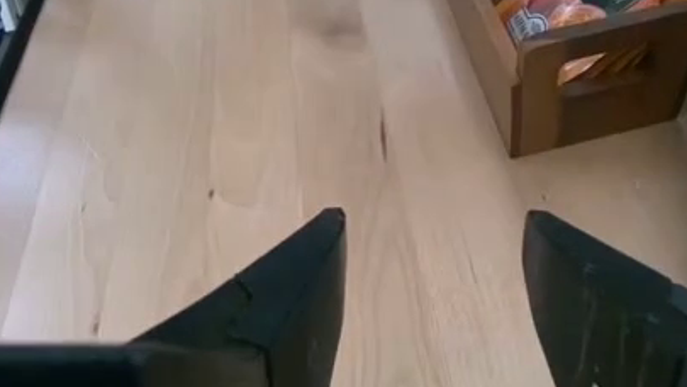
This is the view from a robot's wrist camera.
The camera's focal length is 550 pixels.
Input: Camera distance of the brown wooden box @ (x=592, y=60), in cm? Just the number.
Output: 20.8
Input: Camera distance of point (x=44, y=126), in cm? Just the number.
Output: 33.9
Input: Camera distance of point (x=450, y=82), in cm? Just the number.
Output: 28.3
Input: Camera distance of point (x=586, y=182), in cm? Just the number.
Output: 23.2
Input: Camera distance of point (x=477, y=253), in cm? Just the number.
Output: 22.7
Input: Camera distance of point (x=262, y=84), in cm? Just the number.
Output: 31.5
